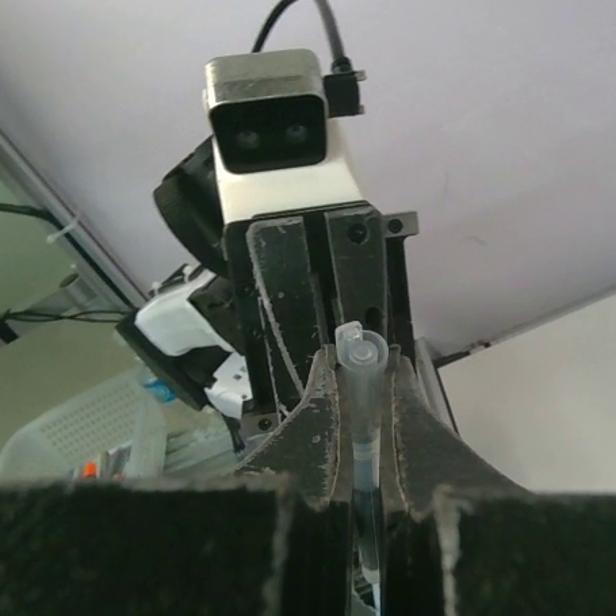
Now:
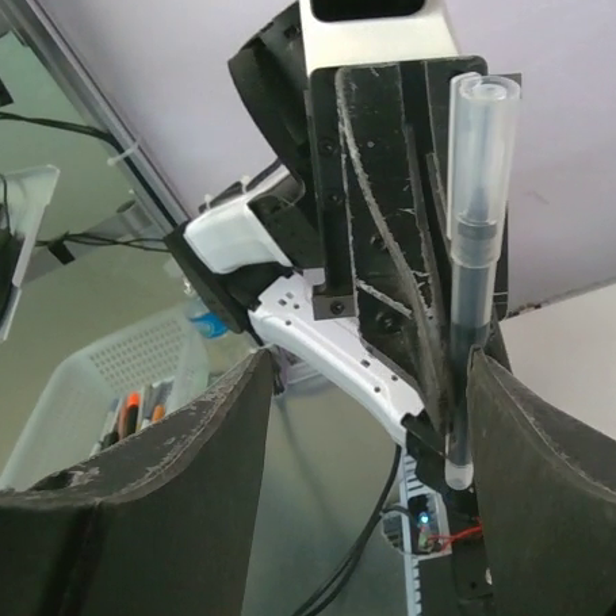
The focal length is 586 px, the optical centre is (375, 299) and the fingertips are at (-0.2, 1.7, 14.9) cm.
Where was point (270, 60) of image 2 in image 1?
[192, 185]
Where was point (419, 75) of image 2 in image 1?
[321, 228]
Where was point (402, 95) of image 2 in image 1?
[307, 248]
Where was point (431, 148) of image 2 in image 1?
[335, 294]
